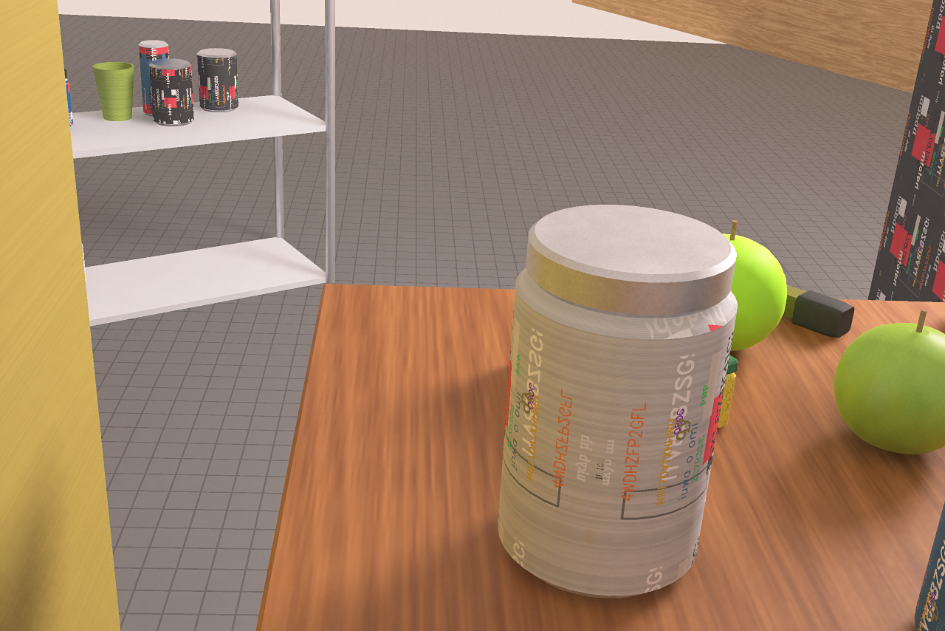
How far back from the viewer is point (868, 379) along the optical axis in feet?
1.562

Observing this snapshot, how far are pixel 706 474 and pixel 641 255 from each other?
8.7cm

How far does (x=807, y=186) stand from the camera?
3.008 meters

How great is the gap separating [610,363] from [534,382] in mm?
31

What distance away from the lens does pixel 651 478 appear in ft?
1.207

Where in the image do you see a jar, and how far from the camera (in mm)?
[614, 397], 354 mm

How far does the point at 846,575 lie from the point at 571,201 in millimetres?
2406

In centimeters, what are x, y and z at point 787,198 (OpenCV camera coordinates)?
(82.6, -30.7, 290.2)

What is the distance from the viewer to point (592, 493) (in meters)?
0.370

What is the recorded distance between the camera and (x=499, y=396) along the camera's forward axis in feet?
1.727

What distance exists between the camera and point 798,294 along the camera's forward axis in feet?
2.035

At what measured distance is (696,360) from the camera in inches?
13.95

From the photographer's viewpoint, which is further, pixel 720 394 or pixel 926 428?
pixel 926 428

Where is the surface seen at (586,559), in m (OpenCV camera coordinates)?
(0.039, 0.084, 0.381)

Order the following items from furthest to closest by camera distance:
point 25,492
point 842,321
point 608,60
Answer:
point 608,60 → point 842,321 → point 25,492

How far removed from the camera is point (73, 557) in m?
0.636

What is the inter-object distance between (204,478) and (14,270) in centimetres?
108.7

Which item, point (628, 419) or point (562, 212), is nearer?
point (628, 419)
